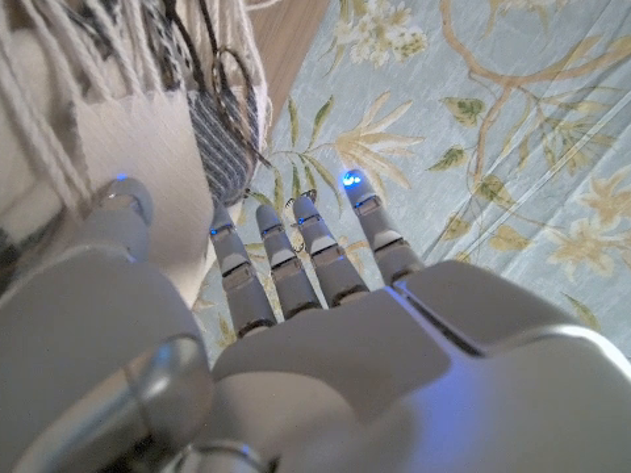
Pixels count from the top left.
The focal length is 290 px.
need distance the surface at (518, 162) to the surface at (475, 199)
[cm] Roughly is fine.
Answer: Approx. 5 cm.
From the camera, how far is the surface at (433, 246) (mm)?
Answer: Approx. 376 mm.
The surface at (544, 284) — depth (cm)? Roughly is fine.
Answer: Approx. 36 cm.
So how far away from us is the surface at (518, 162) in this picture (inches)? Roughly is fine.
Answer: Approx. 14 in.
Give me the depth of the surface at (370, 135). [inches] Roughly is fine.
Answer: Approx. 15 in.
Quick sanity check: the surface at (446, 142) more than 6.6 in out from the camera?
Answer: Yes.
